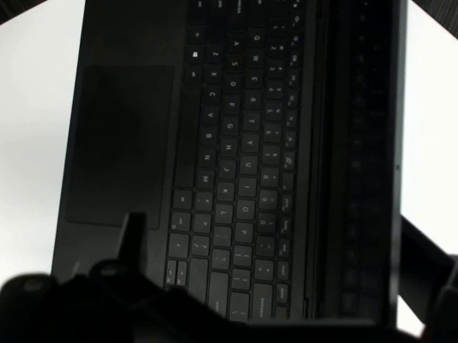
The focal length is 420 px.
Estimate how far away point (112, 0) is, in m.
0.409
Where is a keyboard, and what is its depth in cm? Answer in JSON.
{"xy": [231, 221], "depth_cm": 34.3}
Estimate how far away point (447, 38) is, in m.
0.346
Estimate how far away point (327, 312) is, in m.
0.305
